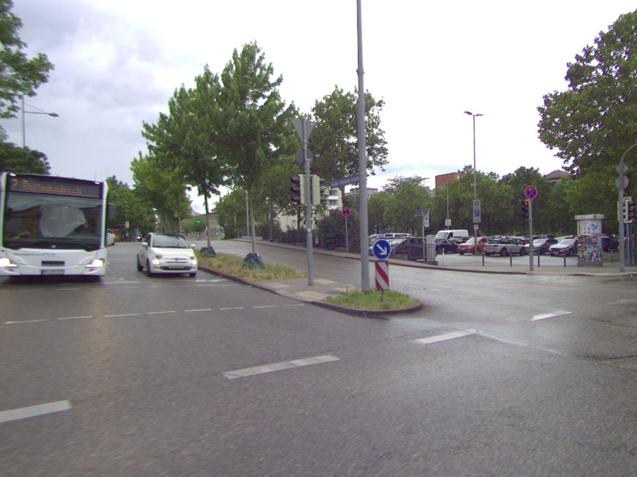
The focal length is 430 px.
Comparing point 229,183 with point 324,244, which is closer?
point 229,183

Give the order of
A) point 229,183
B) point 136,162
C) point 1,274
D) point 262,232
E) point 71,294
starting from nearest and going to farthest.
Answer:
point 71,294
point 1,274
point 229,183
point 136,162
point 262,232

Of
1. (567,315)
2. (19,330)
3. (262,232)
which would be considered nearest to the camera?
(19,330)

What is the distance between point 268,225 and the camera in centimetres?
4536

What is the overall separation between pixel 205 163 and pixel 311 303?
13.5 metres

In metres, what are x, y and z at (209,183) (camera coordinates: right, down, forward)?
(-5.68, -2.75, 22.81)

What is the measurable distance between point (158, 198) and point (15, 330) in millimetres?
46704

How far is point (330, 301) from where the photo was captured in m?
9.56

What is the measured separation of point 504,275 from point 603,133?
1056 centimetres

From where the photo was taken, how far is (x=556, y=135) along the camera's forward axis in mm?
24649

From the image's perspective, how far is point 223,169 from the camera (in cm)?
2335

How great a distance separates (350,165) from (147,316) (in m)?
26.5

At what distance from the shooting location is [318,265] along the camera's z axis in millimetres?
19702

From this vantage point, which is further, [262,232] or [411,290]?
[262,232]

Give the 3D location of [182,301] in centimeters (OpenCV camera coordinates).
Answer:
(-299, 134, 965)

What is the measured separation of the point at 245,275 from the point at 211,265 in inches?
169

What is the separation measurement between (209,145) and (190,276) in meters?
4.85

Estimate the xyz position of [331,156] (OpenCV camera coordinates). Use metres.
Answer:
(0.92, -5.15, 28.07)

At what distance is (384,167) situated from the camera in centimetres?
3302

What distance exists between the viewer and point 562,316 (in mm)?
7899

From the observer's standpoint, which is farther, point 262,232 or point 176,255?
point 262,232

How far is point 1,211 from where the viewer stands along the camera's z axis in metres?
11.5

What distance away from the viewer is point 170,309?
868 centimetres
